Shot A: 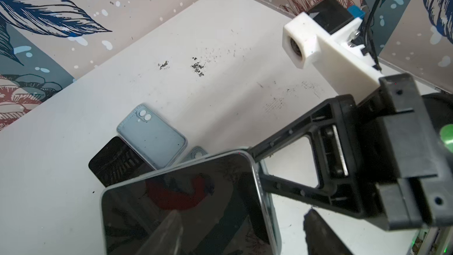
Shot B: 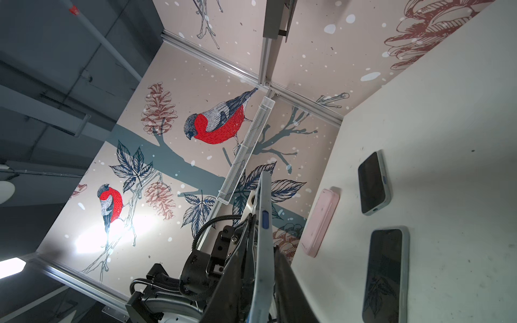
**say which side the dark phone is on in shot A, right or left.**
left

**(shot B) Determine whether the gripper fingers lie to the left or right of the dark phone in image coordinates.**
left

